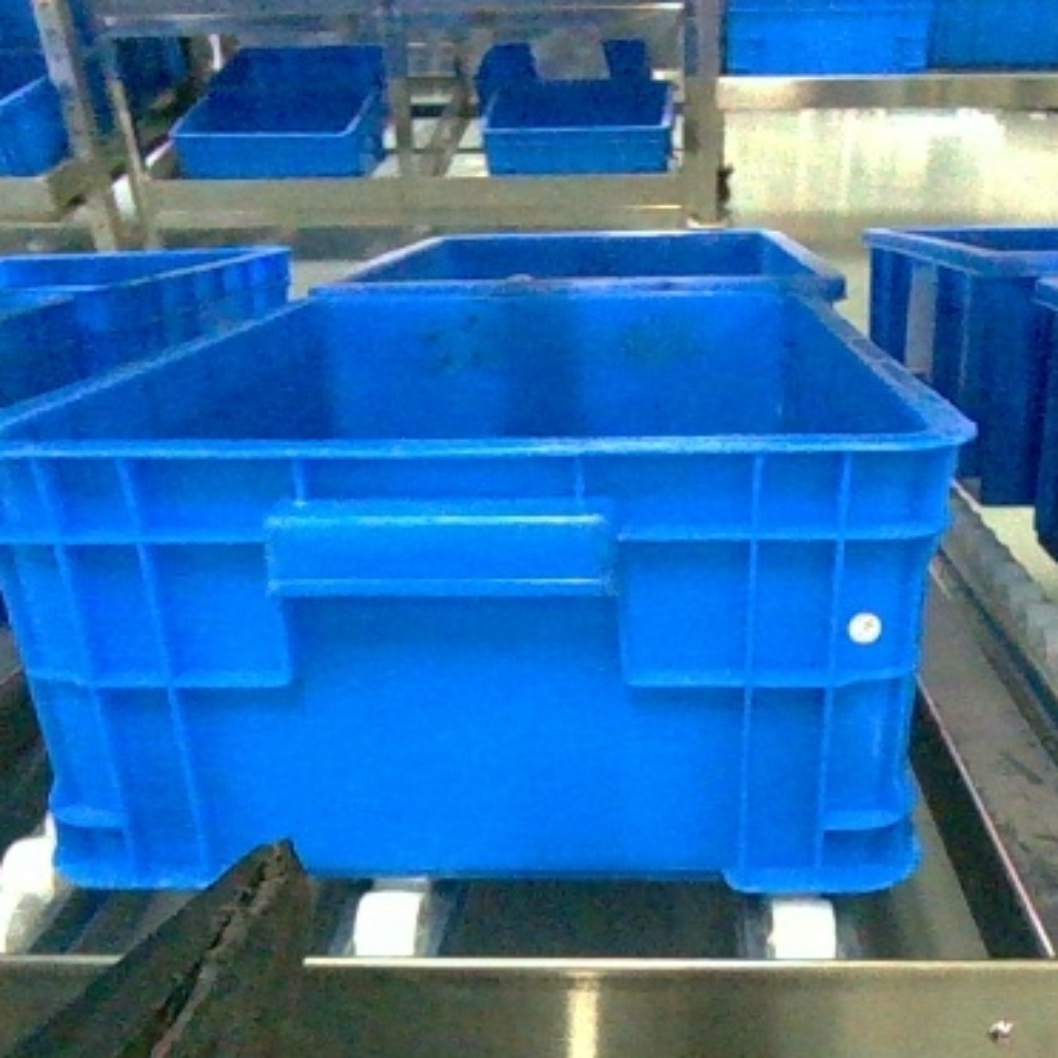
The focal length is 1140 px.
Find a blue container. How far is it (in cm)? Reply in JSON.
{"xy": [953, 312], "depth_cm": 81.2}
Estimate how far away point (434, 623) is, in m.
0.350
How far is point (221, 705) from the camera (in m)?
0.367
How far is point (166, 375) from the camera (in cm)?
48.8
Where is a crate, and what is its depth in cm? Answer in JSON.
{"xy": [546, 591], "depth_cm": 33.0}
